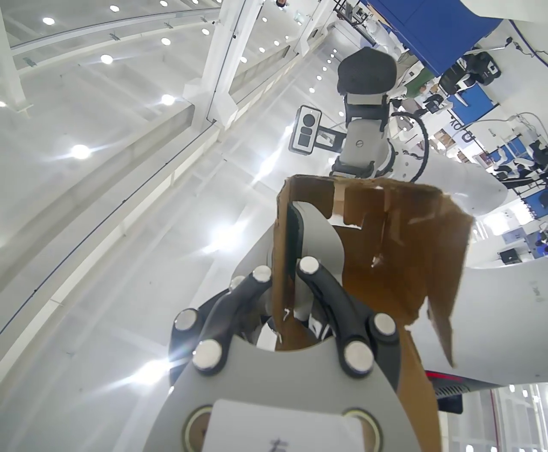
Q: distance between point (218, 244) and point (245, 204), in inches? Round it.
38 in
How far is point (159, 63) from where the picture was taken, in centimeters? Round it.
383 cm
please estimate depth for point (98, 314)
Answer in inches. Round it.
106 in
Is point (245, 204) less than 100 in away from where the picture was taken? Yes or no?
no
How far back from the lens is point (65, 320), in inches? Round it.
98 in
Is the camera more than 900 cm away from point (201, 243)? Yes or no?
no
